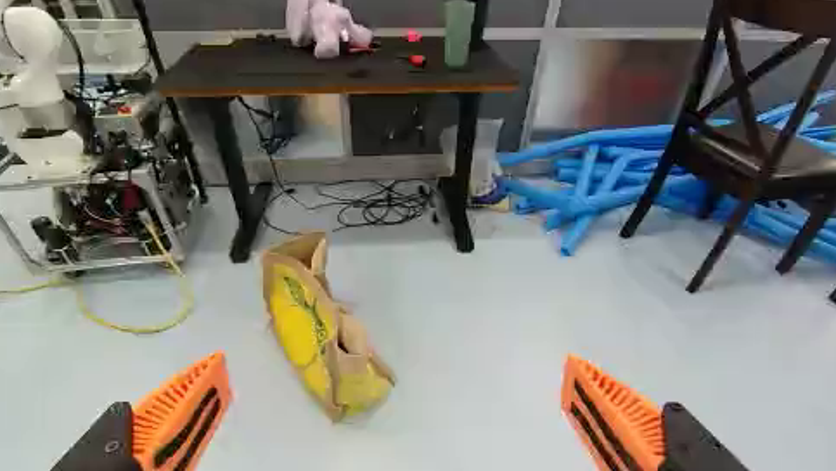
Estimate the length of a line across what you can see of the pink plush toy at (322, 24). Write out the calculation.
Actual span ≈ 19.6 cm
Endpoints: (300, 46), (341, 7)
Span in pixels = √((341 - 300)² + (46 - 7)²) = 57 px
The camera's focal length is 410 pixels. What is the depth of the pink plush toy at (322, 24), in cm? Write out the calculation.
Distance = focal length × actual span / span in pixels = 410 × 19.6 / 57 = 141.0 cm
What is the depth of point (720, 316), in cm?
138.1
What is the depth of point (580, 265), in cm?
158.0
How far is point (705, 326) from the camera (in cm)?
134.5
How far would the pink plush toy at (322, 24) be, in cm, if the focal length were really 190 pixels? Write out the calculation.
Distance = focal length × actual span / span in pixels = 190 × 19.6 / 57 = 65.3 cm
